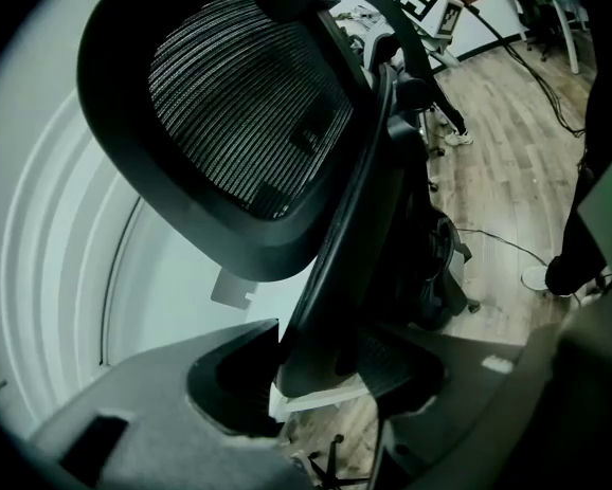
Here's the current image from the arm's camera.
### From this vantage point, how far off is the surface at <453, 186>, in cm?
About 85.8cm

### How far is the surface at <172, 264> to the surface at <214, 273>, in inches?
About 12.1in

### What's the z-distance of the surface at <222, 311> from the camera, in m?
About 1.058m

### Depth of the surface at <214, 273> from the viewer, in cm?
About 106.3cm

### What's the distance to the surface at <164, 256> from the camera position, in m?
About 0.896m

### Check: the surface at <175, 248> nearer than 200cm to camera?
Yes

